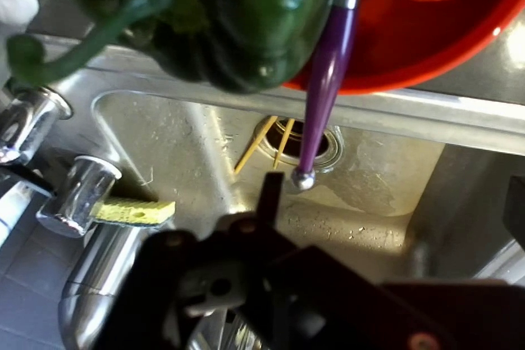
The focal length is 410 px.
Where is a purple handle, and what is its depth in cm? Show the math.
Position in the image: (332, 54)
Edge pixels: (307, 86), (337, 93)
Apparent size = sqrt((337 - 307)**2 + (93 - 86)**2) = 31 px
Actual size ~ 1.3 cm
Depth = focal length * actual size / apparent size = 410 * 1.3 / 31 = 17.2 cm
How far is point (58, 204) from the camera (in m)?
0.372
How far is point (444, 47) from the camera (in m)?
0.156
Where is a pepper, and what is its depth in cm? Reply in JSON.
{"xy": [217, 8], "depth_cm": 10.4}
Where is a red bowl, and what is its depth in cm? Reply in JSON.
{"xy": [419, 37], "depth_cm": 16.1}
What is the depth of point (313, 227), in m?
0.751
